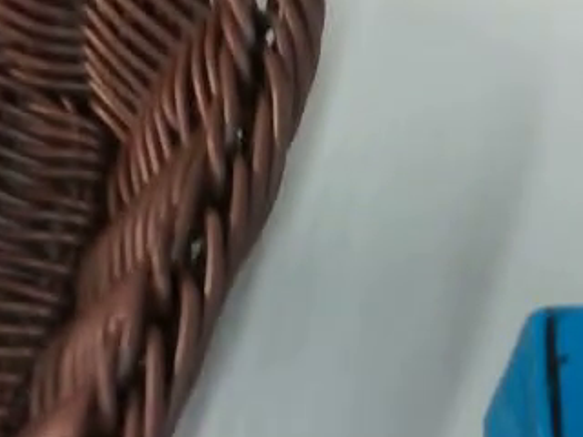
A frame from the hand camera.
Input: I'd like to know which is nearer the camera: the spot at pixel (x=232, y=246) or the spot at pixel (x=234, y=335).
Output: the spot at pixel (x=232, y=246)
Input: What's the camera's distance to the spot at pixel (x=232, y=226)? Report lengths in inches.
Output: ~7.5 in
Input: What is the depth value of the spot at pixel (x=82, y=255)? Report lengths in inches.
Output: ~9.6 in
Input: Please verify whether the lens is less than 6.8 in from the spot at pixel (x=441, y=436).
Output: no
Input: Taking 6.3 in as the threshold, is the spot at pixel (x=279, y=239) beyond it from the camera?
Output: yes
Input: From the camera, how far is the spot at pixel (x=429, y=248)? Report lengths in inches.
Output: ~10.1 in
